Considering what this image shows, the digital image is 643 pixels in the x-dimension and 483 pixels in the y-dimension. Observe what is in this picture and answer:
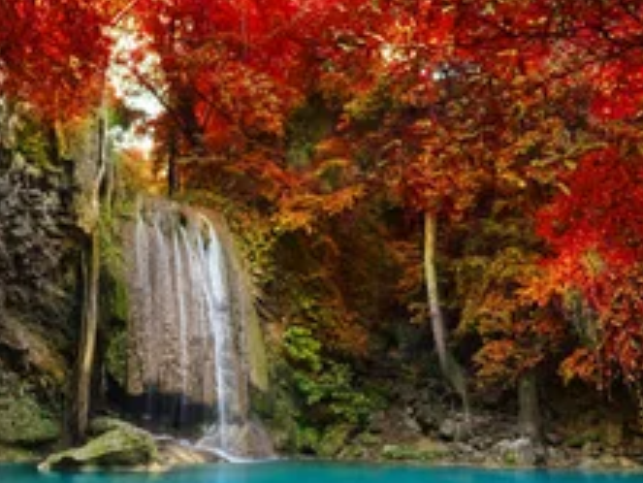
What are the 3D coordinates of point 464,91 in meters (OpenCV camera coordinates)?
(1.16, -1.23, 7.01)

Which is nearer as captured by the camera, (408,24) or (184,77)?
(408,24)

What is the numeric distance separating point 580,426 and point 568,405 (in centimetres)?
47

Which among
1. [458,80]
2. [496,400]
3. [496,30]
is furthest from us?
[496,400]

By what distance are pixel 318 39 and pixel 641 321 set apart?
8.75m

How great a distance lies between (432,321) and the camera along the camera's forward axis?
1839 centimetres

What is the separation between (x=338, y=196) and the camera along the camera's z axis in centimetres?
1862

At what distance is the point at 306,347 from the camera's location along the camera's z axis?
733 inches

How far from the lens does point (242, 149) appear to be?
2028 cm

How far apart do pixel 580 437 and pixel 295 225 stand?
24.9 ft

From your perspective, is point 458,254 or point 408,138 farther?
point 458,254

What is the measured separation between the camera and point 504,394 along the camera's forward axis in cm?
1807

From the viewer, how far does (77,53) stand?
1116 centimetres

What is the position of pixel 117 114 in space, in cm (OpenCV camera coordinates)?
(-498, -304, 1980)

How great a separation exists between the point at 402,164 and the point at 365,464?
31.7ft

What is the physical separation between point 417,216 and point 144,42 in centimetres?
748

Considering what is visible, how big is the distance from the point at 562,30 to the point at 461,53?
2.87ft

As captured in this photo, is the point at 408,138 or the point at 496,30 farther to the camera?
the point at 408,138

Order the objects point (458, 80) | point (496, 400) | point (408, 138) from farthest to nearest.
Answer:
point (496, 400) > point (408, 138) > point (458, 80)

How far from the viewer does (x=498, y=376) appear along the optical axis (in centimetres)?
1761

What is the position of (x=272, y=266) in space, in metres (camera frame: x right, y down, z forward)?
(-1.22, 0.62, 19.37)

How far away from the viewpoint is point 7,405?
1485cm

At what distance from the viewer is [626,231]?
11.1 meters
